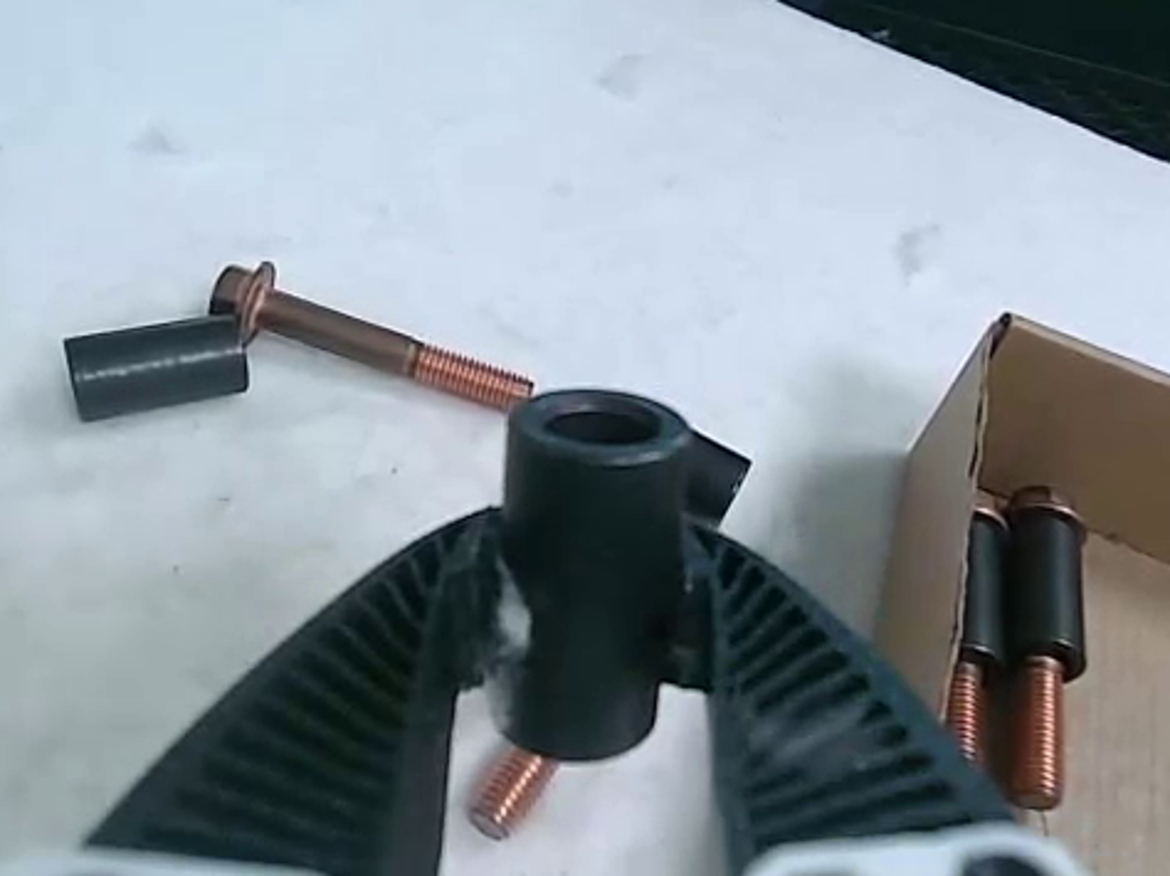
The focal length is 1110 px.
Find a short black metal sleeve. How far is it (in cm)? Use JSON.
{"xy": [596, 492], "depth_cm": 11.7}
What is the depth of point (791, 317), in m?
0.309
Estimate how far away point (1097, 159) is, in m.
0.411
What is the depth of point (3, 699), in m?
0.195
